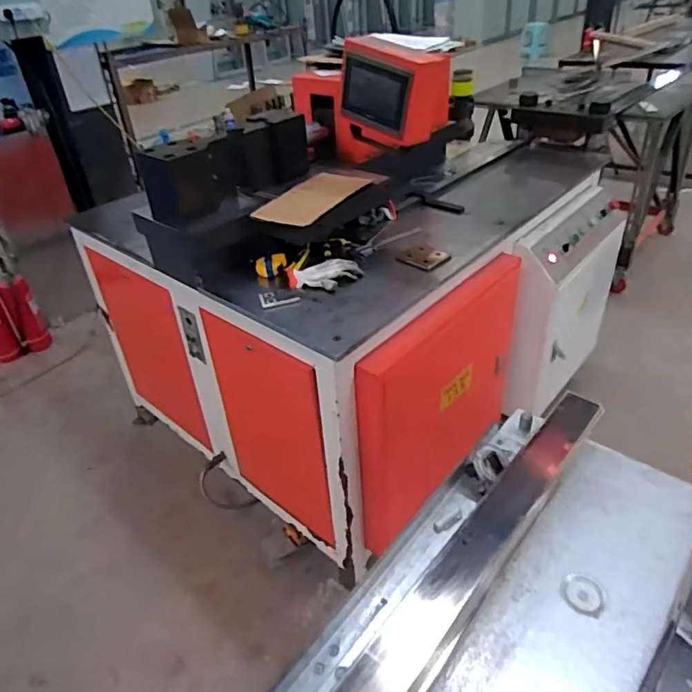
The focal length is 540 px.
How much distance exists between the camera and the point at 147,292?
2.05m

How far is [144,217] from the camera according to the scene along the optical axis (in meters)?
1.35

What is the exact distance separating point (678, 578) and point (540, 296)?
3.332 ft

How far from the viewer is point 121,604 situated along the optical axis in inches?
65.56

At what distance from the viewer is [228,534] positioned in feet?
5.90

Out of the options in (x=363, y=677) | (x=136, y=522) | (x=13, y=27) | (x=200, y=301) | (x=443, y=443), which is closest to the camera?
(x=363, y=677)

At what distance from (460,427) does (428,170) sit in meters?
0.99

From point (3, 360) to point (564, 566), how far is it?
260.2cm

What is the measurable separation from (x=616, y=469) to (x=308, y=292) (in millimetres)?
723

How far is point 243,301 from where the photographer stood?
1.25 meters

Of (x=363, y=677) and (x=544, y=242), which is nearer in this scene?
(x=363, y=677)

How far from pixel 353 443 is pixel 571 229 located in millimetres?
1010

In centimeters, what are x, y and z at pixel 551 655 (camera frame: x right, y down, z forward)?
(24.2, 36.4, 66.9)

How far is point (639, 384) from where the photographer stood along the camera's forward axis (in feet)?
7.06

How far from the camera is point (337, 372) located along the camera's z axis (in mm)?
1138

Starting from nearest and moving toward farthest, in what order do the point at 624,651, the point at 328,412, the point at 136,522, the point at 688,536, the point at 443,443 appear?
the point at 624,651, the point at 688,536, the point at 328,412, the point at 443,443, the point at 136,522

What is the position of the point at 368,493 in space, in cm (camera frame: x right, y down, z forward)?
(5.7, 38.1, 143.7)

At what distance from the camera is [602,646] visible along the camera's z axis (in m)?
0.67

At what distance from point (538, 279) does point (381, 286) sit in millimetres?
594

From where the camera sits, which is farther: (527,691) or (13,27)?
(13,27)

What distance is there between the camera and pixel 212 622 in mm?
1603

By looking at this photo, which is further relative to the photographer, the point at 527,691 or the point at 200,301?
the point at 200,301

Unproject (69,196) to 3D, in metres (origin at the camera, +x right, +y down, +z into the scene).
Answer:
(-1.358, -0.738, 2.569)
